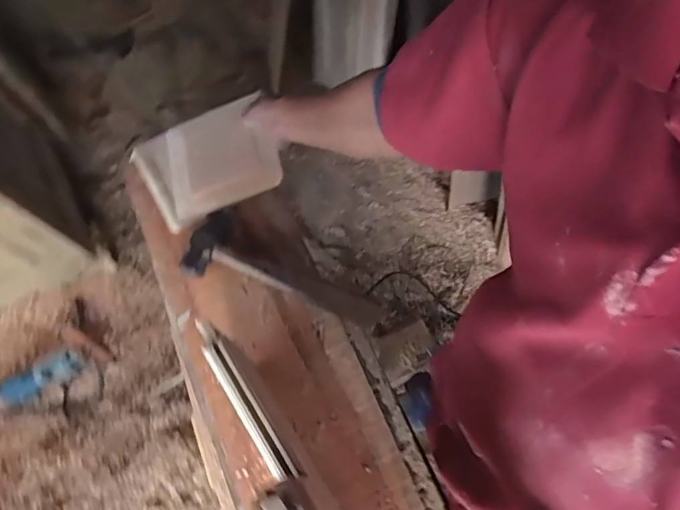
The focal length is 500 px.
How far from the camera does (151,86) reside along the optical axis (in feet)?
5.68

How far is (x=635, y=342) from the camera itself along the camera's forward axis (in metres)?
0.24

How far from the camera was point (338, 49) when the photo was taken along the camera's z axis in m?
1.69

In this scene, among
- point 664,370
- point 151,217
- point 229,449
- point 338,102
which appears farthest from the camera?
point 151,217

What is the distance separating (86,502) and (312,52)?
1405 mm

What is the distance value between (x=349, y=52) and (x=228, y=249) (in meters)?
1.22

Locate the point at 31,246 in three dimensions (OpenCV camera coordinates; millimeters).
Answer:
(-701, -19, 1131)

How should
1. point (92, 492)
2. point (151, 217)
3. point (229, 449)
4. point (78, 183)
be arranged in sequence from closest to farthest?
point (229, 449) < point (151, 217) < point (92, 492) < point (78, 183)

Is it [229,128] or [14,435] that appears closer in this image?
[229,128]

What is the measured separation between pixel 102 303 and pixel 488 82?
1329mm

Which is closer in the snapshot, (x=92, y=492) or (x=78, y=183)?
(x=92, y=492)

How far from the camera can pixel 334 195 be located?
1.49 metres

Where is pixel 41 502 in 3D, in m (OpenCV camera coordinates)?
(-0.653, 0.542, 1.086)

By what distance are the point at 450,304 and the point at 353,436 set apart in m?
0.82

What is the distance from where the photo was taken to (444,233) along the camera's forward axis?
148.3 cm

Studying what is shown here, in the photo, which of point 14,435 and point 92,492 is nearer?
point 92,492

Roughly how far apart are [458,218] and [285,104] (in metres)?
0.93

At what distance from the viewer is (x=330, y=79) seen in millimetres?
1777

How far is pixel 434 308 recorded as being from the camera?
1426mm

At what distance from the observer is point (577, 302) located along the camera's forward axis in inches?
10.59

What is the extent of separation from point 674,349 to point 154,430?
1.14 meters

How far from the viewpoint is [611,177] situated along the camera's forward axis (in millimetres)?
237

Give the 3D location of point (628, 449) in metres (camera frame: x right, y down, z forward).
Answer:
(0.154, 0.104, 0.265)
